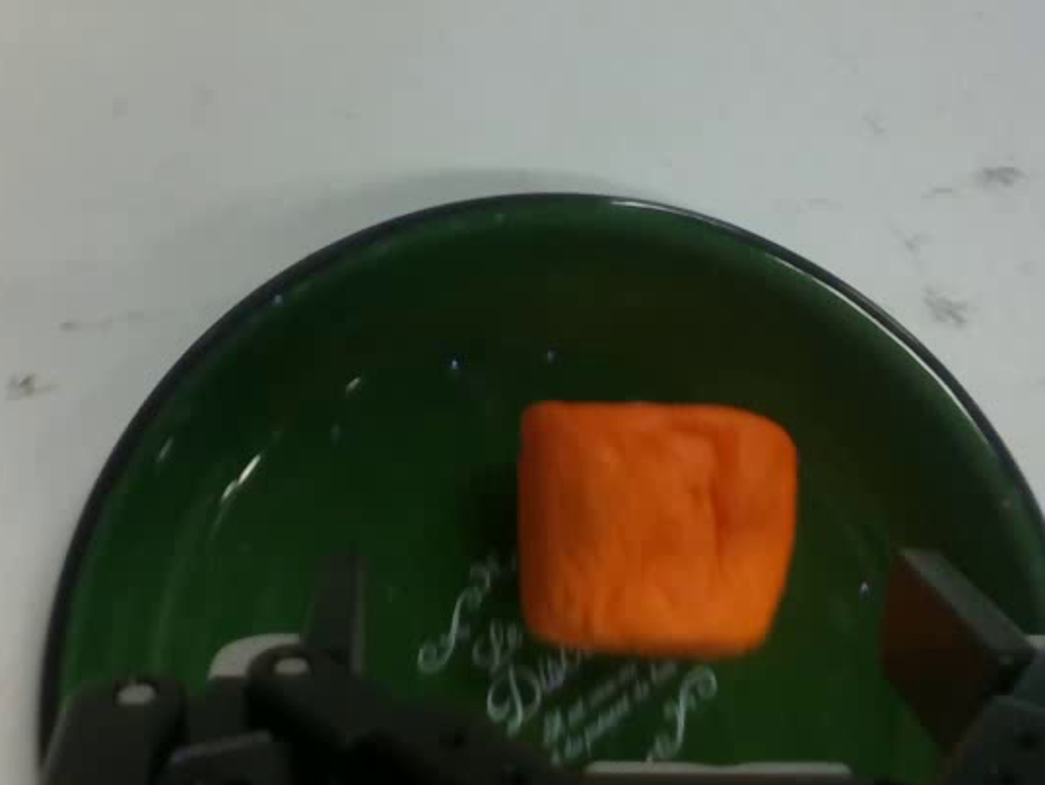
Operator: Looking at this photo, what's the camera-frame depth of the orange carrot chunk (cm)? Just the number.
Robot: 24.4
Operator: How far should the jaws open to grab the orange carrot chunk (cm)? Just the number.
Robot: 5.9
